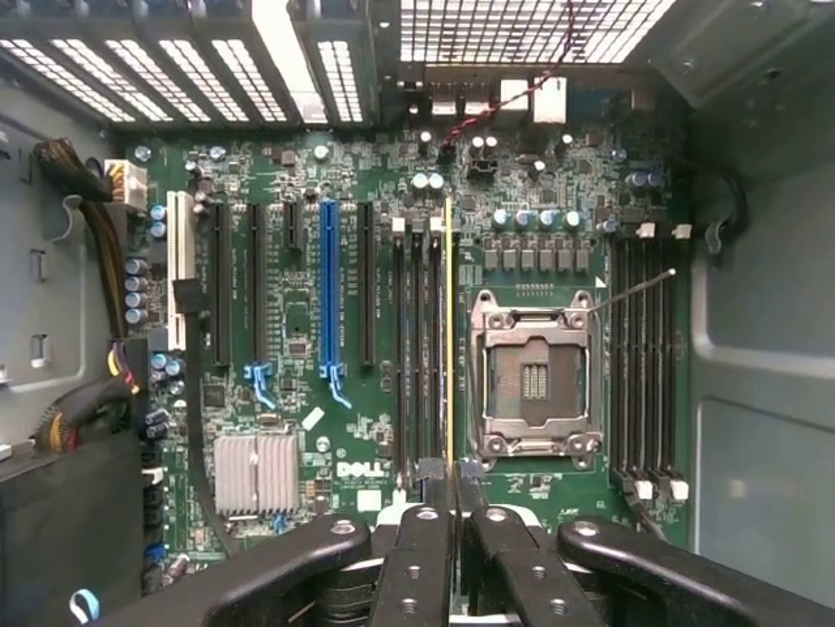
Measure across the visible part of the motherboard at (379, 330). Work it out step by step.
True span: about 30.6 cm
Opposite edges: (149, 341), (686, 316)
Span in pixels = sqrt((686 - 149)^2 + (341 - 316)^2) = 538 px
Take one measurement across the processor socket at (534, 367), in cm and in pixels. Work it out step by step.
True span: about 8.2 cm
Opposite edges: (534, 308), (534, 455)
Span in pixels = 455 - 308 = 147 px
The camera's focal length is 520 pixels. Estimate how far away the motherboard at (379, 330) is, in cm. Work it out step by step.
Distance from the camera = focal length * true span / span in pixels = 520 * 30.6 / 538 = 29.6 cm
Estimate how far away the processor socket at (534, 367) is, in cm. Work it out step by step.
Distance from the camera = focal length * true span / span in pixels = 520 * 8.2 / 147 = 29.0 cm
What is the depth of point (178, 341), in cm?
27.5
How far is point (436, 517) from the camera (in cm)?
10.8
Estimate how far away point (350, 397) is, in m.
0.29
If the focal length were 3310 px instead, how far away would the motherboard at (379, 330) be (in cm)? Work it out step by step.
Distance from the camera = focal length * true span / span in pixels = 3310 * 30.6 / 538 = 188.3 cm
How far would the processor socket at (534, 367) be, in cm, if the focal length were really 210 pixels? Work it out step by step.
Distance from the camera = focal length * true span / span in pixels = 210 * 8.2 / 147 = 11.7 cm
